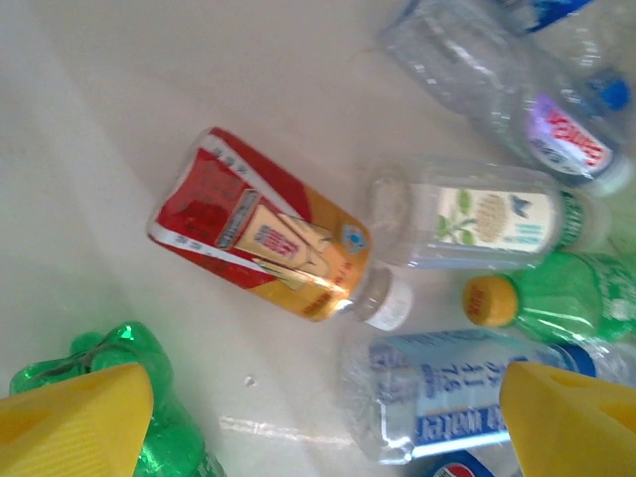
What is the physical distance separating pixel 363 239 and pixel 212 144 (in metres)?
0.080

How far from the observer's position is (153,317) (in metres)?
0.207

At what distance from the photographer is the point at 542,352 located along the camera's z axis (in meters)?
0.232

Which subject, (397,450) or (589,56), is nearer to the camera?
(397,450)

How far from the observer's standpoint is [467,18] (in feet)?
0.661

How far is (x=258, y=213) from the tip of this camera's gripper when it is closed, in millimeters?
88

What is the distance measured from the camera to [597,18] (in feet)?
0.742

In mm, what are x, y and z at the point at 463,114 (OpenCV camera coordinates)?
(88, -75, 236)

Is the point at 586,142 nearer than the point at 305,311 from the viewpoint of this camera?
No

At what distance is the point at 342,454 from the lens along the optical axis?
0.793 feet

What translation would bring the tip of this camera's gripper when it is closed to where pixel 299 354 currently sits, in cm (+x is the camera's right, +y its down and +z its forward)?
(-1.3, 3.4, 13.7)

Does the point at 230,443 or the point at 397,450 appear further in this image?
the point at 230,443

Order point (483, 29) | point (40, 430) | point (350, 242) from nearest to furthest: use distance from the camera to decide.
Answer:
1. point (40, 430)
2. point (350, 242)
3. point (483, 29)

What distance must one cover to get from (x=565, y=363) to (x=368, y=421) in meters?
0.136

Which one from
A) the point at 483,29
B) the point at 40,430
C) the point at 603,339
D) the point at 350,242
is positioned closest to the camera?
the point at 40,430

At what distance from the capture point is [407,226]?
18.9 cm

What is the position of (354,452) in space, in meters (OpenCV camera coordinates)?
(0.022, 0.135, 0.244)

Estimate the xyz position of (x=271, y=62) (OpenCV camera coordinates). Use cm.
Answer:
(-2.6, -9.9, 22.0)

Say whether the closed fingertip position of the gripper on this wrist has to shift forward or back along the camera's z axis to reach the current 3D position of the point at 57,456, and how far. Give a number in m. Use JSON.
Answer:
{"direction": "back", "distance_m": 0.030}

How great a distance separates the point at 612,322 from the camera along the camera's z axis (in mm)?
222

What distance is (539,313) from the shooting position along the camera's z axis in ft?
0.744

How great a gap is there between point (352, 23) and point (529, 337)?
0.218 meters

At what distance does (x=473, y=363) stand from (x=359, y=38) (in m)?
0.197

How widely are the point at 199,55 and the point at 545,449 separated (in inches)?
8.70

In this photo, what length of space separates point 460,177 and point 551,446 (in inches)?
5.37

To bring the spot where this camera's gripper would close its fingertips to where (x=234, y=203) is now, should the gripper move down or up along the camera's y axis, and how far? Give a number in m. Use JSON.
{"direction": "up", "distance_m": 0.049}

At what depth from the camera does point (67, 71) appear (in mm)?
191
